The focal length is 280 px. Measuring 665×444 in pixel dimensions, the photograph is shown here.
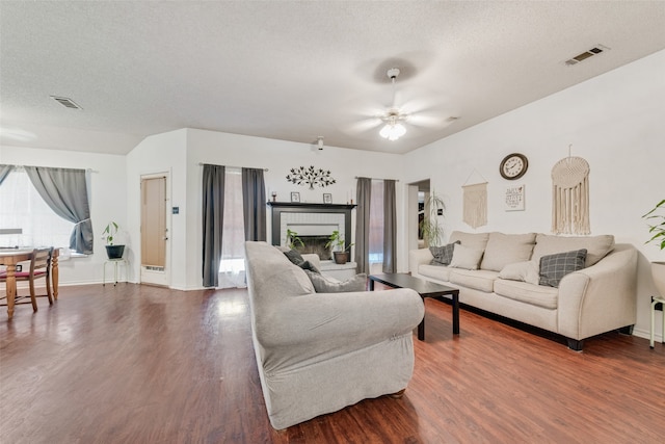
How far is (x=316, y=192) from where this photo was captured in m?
5.61

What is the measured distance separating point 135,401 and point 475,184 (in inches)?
192

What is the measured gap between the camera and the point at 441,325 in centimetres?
307

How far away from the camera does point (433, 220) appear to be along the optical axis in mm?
5453

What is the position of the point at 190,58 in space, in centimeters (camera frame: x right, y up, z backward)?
(-136, 156, -265)

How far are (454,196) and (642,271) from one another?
2.61 m

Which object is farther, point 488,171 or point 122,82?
point 488,171

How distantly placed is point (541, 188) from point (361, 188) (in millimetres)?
3132

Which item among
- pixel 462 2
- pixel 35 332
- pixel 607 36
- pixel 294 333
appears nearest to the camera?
pixel 294 333

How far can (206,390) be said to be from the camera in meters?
1.88

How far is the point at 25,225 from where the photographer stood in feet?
16.5

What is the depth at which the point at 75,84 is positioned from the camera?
3146 mm

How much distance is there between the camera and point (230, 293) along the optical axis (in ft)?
14.8

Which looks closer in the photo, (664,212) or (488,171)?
(664,212)

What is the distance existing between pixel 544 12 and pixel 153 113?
459cm

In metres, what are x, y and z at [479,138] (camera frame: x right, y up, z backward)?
(2.38, 1.35, -4.48)

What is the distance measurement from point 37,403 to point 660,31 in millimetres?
5363

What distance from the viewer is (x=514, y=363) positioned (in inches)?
88.2

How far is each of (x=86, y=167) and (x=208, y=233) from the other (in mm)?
2997

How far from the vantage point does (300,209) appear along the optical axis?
17.5 feet

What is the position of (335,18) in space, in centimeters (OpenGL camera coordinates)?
(2, 156, -212)

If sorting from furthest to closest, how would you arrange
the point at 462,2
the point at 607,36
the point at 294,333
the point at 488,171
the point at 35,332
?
the point at 488,171 → the point at 35,332 → the point at 607,36 → the point at 462,2 → the point at 294,333

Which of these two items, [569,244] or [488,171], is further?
[488,171]
